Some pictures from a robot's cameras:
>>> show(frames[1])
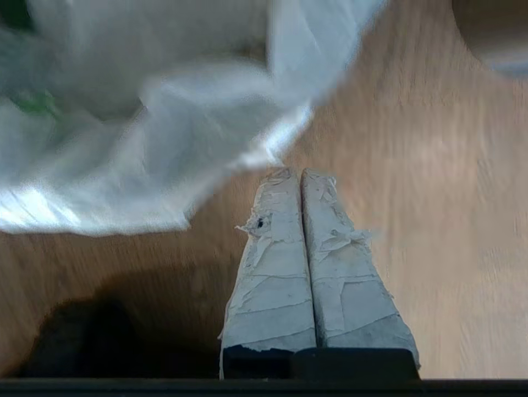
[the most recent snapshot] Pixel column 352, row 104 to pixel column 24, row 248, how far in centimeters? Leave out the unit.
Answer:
44.1
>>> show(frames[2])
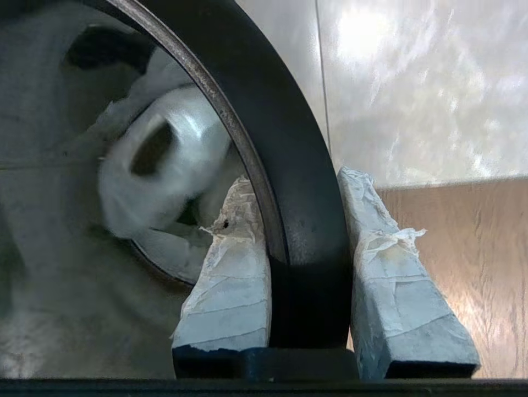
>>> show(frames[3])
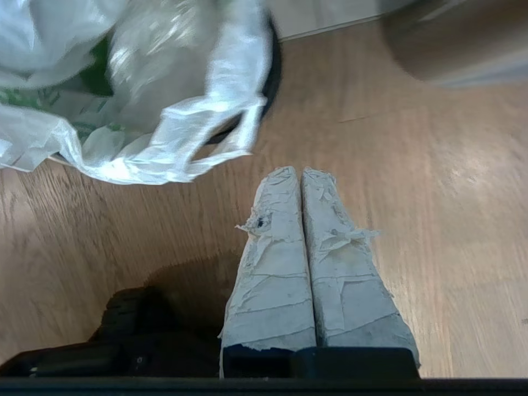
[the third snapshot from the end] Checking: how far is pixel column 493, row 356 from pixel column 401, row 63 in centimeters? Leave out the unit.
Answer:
43.2
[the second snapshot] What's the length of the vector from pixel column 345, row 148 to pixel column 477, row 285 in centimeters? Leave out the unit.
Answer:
36.1
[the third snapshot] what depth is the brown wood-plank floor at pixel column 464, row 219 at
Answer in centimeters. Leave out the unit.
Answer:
53.9
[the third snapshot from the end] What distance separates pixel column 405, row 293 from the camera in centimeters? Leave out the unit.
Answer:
46.4
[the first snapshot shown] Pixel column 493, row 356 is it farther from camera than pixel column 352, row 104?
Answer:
yes
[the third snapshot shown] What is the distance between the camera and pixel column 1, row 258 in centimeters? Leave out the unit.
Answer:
62.8
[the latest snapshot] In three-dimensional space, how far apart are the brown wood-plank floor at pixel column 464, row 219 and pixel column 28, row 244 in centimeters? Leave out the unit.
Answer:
72.3
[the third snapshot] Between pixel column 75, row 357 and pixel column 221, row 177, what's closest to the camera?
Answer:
pixel column 75, row 357
